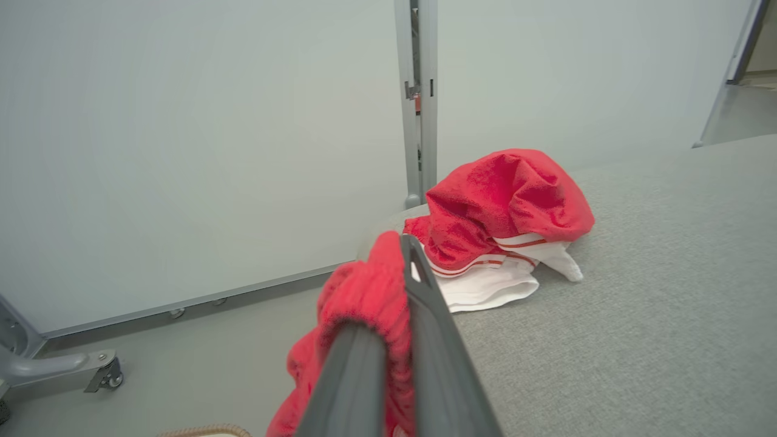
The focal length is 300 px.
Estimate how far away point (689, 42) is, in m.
0.738
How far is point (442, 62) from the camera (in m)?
0.619
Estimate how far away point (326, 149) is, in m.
0.644
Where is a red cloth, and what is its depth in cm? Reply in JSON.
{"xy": [478, 210], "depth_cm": 27.7}
